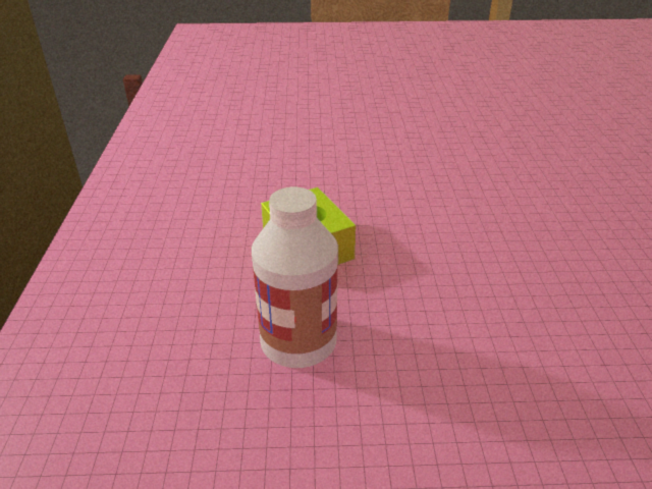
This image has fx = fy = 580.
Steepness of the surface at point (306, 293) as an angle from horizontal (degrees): 90
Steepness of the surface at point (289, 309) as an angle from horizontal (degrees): 90
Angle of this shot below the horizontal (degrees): 37
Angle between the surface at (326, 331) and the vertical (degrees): 0
